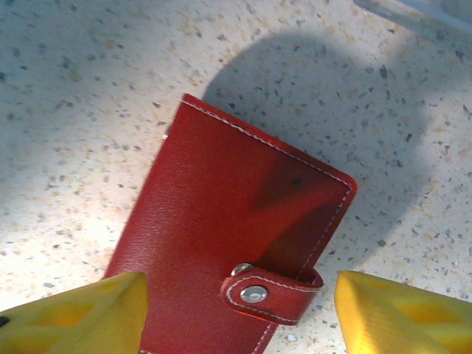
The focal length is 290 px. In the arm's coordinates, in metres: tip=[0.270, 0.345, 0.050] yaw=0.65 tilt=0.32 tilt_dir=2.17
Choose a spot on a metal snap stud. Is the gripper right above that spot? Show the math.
Metal snap stud: pixel (253, 294)
Spot straight below the gripper: (240, 266)
Error right in the picture ≈ 0.004 m
Error up in the picture ≈ -0.011 m
Picture right, in the arm's axes = (cos(yaw), sin(yaw)) = (cos(0.65), sin(0.65)) = (0.796, 0.605)
Picture up, in the arm's axes = (-sin(yaw), cos(yaw)) = (-0.605, 0.796)
Move = error right × picture right + error up × picture up = 0.004 × (0.796, 0.605) + (-0.011) × (-0.605, 0.796) = (0.010, -0.006) m
Target = tip + move = (0.270, 0.345) + (0.010, -0.006) = (0.280, 0.339) m
Length of the move = √(0.010² + (-0.006)²) = 0.012 m
Lined up (within 0.02 m)? 0.012 < 0.02, so yes
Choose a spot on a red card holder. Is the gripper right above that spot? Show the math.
Red card holder: pixel (237, 214)
Spot straight below the gripper: (240, 266)
Error right in the picture ≈ -0.001 m
Error up in the picture ≈ 0.020 m
Picture right, in the arm's axes = (cos(yaw), sin(yaw)) = (cos(0.65), sin(0.65)) = (0.796, 0.605)
Picture up, in the arm's axes = (-sin(yaw), cos(yaw)) = (-0.605, 0.796)
Move = error right × picture right + error up × picture up = -0.001 × (0.796, 0.605) + 0.020 × (-0.605, 0.796) = (-0.013, 0.015) m
Target = tip + move = (0.270, 0.345) + (-0.013, 0.015) = (0.257, 0.360) m
Length of the move = √((-0.013)² + 0.015²) = 0.01985 m
Lined up (within 0.02 m)? 0.01985 < 0.02, so yes
